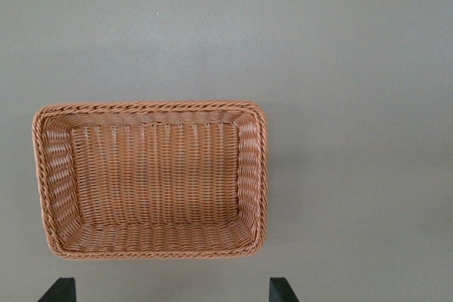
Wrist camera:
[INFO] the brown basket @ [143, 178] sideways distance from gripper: left by 7.5 centimeters
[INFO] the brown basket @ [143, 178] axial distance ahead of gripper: 38.8 centimeters
